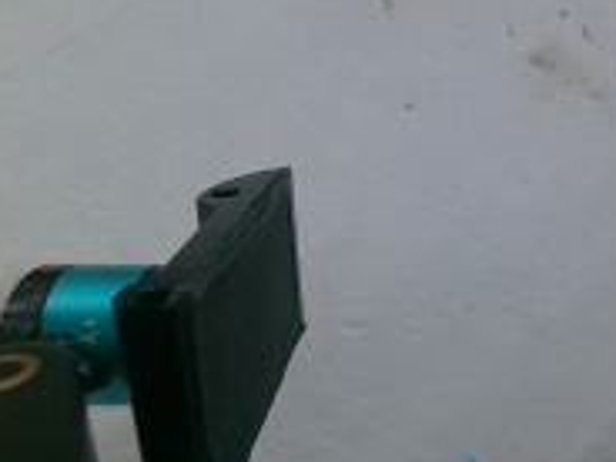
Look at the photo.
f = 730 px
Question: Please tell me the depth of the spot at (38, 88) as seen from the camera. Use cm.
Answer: 19.4 cm

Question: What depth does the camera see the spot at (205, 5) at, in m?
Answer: 0.204 m

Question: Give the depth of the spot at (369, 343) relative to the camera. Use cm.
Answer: 14.8 cm

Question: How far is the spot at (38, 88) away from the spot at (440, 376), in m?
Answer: 0.122 m

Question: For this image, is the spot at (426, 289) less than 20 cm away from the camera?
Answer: Yes

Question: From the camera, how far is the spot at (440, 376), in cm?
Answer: 14.3 cm

